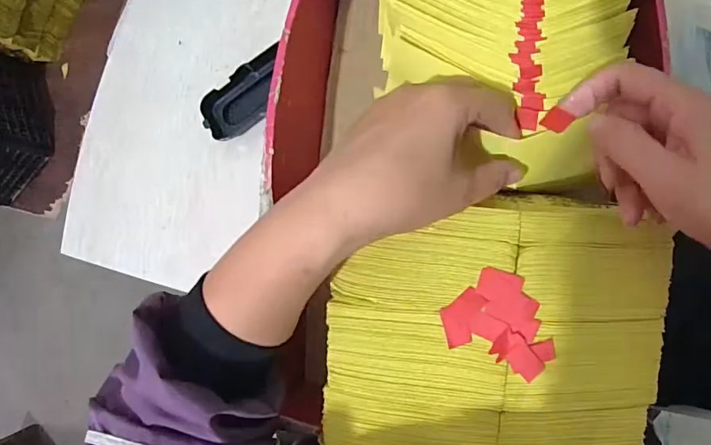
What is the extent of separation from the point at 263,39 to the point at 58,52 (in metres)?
1.43

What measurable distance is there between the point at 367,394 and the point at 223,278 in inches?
4.55

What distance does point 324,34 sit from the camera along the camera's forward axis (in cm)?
42.1

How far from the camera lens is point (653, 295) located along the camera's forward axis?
0.853ft

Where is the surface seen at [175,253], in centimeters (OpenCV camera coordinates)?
(-18.4, 2.6, 46.9)

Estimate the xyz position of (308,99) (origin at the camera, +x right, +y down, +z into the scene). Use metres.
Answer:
(-0.043, -0.107, 0.413)

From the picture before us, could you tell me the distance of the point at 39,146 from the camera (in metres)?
1.36

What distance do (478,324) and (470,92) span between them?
0.447ft

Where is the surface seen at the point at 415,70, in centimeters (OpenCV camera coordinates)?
(3.9, -10.9, 33.5)

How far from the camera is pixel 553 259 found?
277mm

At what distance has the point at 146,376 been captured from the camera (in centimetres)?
22.6

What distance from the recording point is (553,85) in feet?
0.96

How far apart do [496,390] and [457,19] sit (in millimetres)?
243

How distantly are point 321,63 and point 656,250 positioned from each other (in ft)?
1.04

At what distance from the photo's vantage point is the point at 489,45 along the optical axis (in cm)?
29.8

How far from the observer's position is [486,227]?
0.28 m

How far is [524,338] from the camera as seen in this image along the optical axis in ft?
0.90
